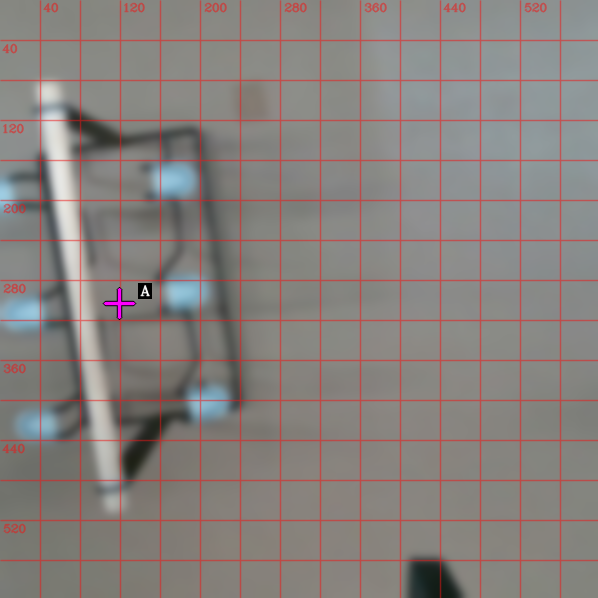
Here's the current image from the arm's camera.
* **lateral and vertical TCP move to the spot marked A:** Left by 9.7 cm, up by 3.0 cm
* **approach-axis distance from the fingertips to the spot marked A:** 41.6 cm
